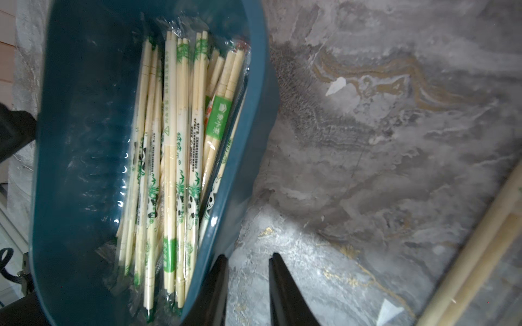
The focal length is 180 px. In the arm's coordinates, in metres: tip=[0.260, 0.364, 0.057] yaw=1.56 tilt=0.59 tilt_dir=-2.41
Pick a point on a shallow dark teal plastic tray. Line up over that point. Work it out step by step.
Shallow dark teal plastic tray: pixel (93, 45)
Spot straight below the gripper: (276, 232)
Offset right in the image ≈ -0.120 m
Offset up in the image ≈ 0.125 m
Image right, in the arm's axes = (cos(yaw), sin(yaw)) = (cos(1.56), sin(1.56)) = (0.011, 1.000)
Image up, in the arm's axes = (-sin(yaw), cos(yaw)) = (-1.000, 0.011)
Move = offset right × image right + offset up × image up = -0.120 × (0.011, 1.000) + 0.125 × (-1.000, 0.011) = (-0.126, -0.119) m
Goal = tip + move = (0.260, 0.364) + (-0.126, -0.119) = (0.134, 0.245) m
Distance to move = √((-0.126)² + (-0.119)²) = 0.173 m
Lined up before moving (within 0.02 m)? 0.173 ≥ 0.02, so no
